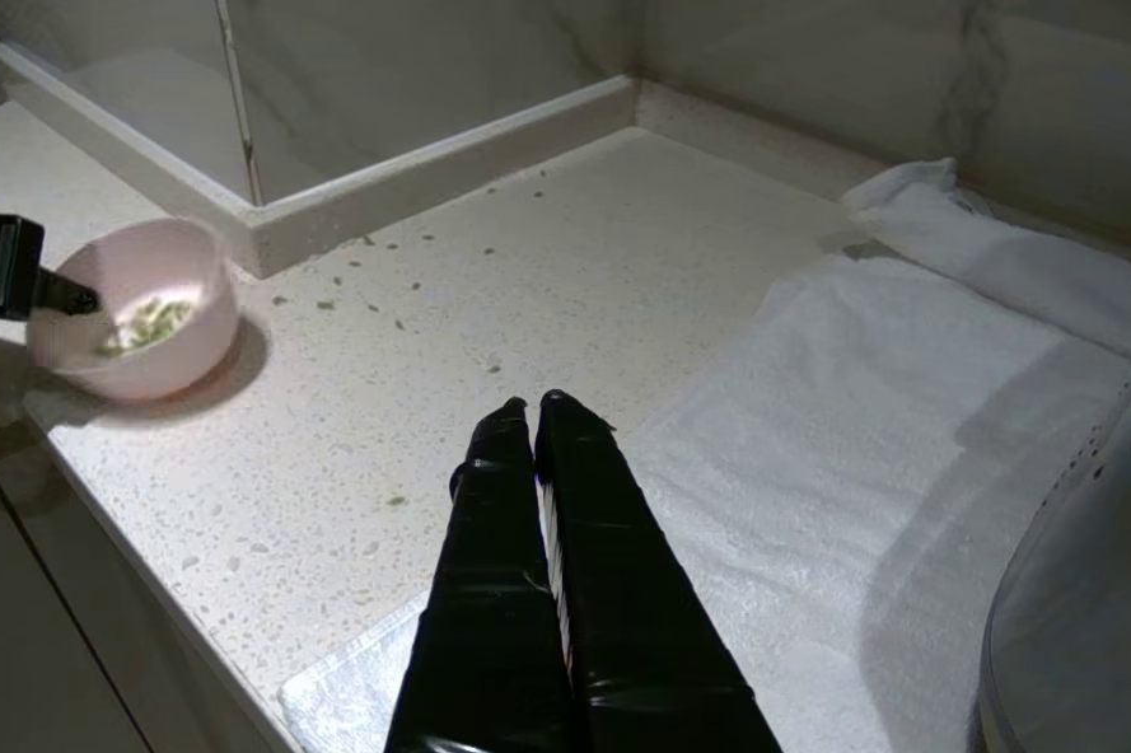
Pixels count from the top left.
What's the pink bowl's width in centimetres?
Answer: 11.9 cm
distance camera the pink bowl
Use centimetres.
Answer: 52.9 cm
